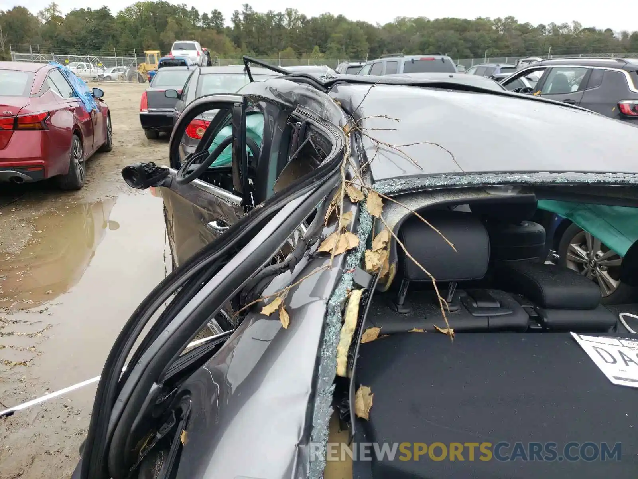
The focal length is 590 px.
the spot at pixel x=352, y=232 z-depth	2.15 metres.
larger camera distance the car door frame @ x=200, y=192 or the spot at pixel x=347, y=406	The car door frame @ x=200, y=192.
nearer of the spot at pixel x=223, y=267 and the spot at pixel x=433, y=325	The spot at pixel x=223, y=267.
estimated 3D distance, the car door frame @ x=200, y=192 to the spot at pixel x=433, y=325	1.72 metres.
